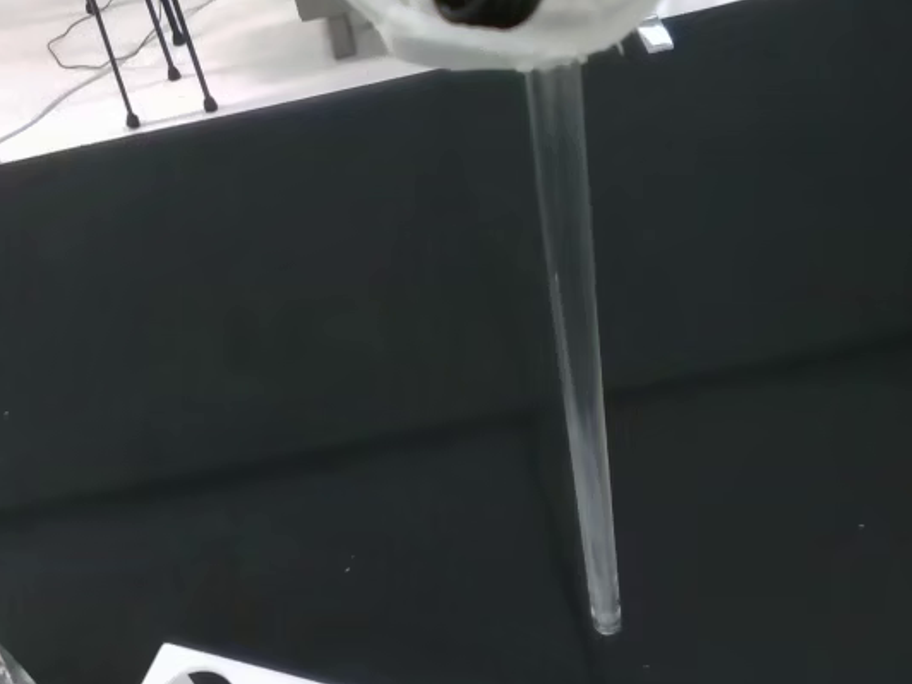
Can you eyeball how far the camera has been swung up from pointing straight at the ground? 45°
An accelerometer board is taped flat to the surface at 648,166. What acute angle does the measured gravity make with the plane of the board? 90°
